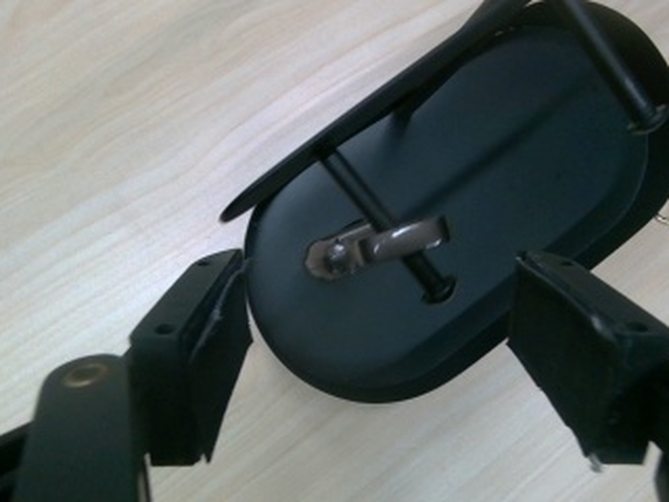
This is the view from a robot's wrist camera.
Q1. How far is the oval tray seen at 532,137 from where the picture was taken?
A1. approximately 29.3 centimetres

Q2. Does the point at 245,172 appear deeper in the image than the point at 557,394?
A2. yes

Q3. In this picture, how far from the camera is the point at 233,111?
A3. approximately 27.2 centimetres

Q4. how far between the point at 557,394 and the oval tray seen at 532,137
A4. approximately 24.7 centimetres

